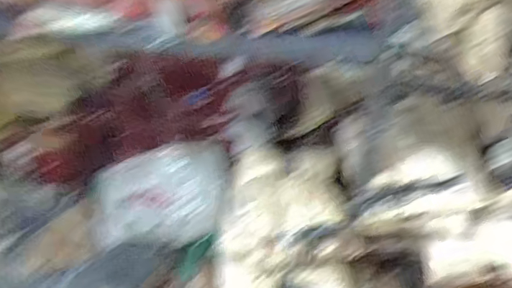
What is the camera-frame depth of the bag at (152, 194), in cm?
115.8
